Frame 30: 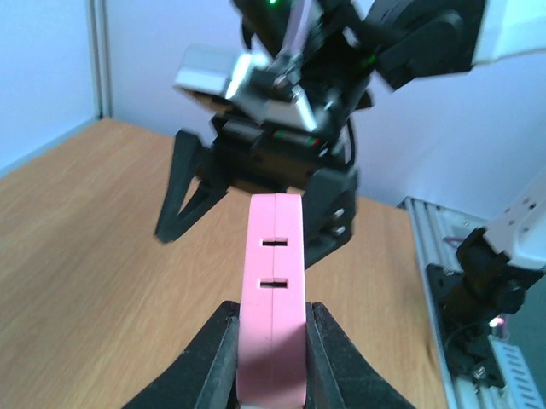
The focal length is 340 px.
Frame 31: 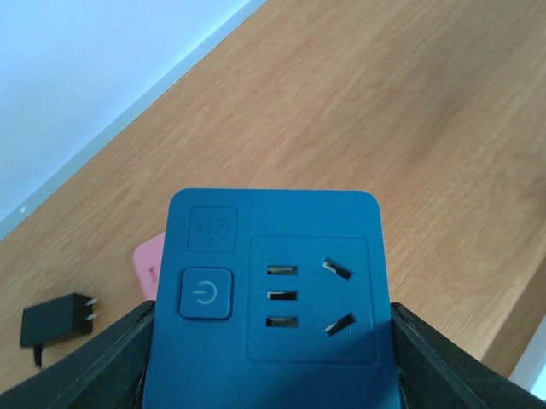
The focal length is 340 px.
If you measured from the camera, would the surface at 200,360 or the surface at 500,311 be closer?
It's the surface at 200,360.
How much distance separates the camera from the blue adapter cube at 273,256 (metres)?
The blue adapter cube at 273,256 sits about 0.087 metres away.
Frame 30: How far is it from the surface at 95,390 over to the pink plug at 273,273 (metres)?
Around 0.339 metres.
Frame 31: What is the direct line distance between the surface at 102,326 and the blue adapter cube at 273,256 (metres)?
~0.277 metres
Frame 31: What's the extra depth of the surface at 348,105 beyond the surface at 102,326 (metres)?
0.047 metres, approximately.
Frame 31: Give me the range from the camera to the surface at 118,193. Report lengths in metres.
It's roughly 0.350 metres from the lens.
